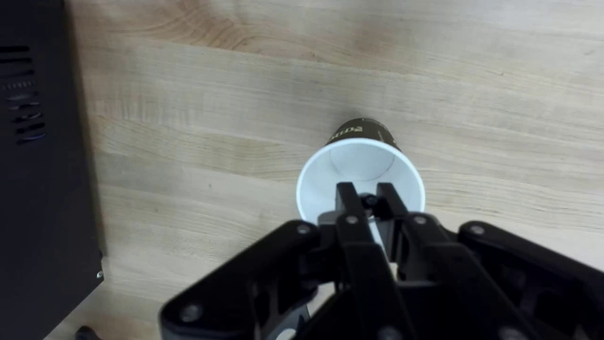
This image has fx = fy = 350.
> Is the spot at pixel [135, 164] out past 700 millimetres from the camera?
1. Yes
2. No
2
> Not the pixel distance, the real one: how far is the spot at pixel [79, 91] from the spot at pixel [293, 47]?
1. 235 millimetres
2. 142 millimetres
1
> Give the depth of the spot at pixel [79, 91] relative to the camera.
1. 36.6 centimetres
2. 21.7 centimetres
1
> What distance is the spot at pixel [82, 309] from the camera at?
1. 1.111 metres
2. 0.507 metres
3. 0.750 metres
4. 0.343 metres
2
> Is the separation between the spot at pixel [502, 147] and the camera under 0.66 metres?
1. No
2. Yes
2
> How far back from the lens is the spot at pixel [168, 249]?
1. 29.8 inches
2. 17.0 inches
2
